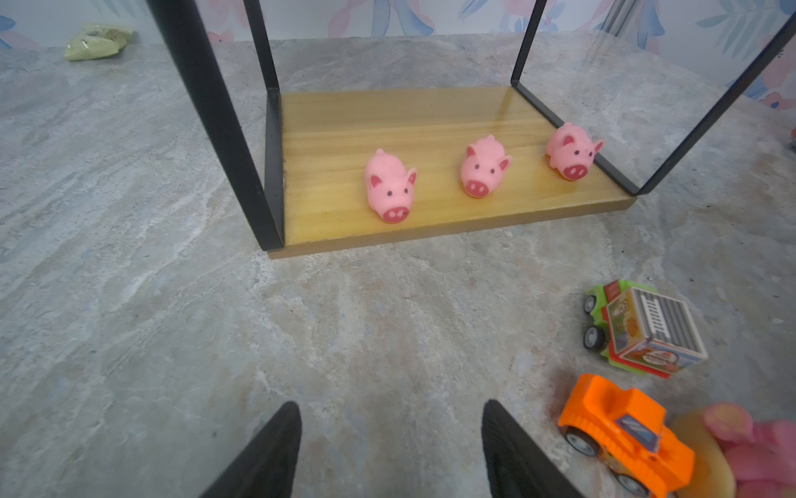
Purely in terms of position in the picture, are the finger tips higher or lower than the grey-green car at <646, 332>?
lower
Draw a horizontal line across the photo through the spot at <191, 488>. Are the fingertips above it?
yes
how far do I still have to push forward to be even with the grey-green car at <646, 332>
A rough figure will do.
4cm
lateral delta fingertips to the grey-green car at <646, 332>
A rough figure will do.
12cm right
